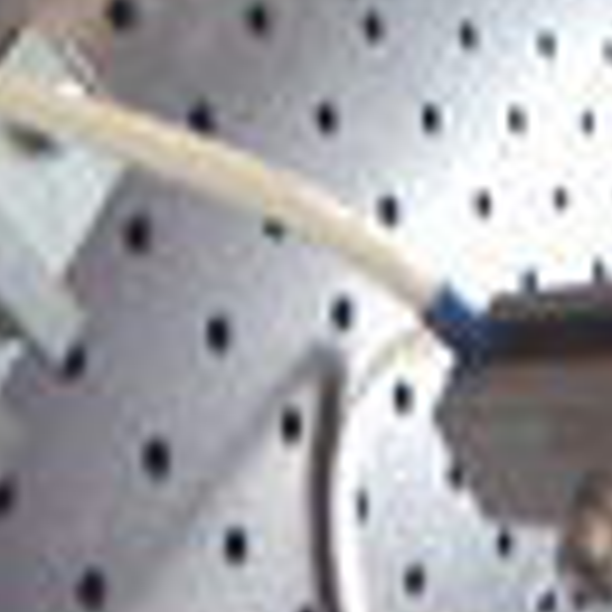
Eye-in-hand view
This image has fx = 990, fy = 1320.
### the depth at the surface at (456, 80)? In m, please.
Its depth is about 0.260 meters.

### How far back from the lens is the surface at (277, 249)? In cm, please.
Maybe 22.2 centimeters.

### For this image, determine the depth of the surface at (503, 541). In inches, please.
Maybe 10.6 inches.

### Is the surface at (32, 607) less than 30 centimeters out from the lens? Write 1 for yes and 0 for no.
1

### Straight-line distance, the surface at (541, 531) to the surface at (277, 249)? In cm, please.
Close to 10.9 centimeters.

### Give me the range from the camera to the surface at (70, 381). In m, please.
Roughly 0.191 meters.

